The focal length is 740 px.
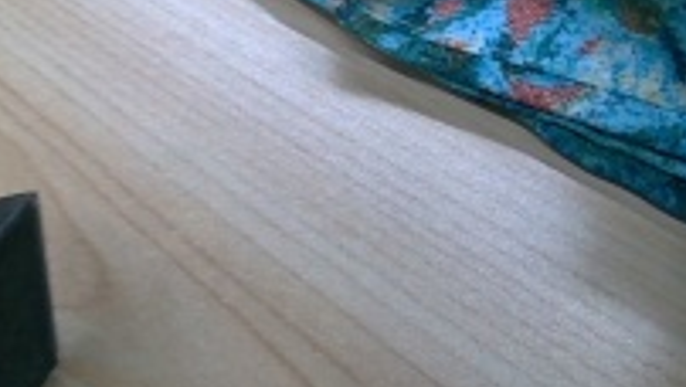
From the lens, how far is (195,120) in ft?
0.372

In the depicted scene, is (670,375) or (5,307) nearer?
(5,307)

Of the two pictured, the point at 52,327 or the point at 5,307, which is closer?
the point at 5,307

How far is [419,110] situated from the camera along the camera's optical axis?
114 mm

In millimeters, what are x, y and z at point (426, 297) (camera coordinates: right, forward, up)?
(11, 102, -14)

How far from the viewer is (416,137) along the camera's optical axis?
0.367 ft

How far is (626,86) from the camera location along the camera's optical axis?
0.347 ft

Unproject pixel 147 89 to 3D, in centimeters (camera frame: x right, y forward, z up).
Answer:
(-3.1, 11.6, 1.6)

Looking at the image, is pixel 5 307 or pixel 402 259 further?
pixel 402 259

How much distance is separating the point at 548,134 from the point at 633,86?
13mm

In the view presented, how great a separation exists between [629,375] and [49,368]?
0.248 feet

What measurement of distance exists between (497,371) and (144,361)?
0.046 m

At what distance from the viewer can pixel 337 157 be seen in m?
0.110

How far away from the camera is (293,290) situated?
0.335 feet

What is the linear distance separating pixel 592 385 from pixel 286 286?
0.137ft

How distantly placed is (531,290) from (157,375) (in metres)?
0.051

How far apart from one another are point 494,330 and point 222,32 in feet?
0.208

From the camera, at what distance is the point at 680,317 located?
3.95 inches

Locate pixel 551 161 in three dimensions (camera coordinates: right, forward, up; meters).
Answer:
(0.031, 0.110, 0.005)

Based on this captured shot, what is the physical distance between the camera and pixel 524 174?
0.109m

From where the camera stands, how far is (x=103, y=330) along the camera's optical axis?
100mm
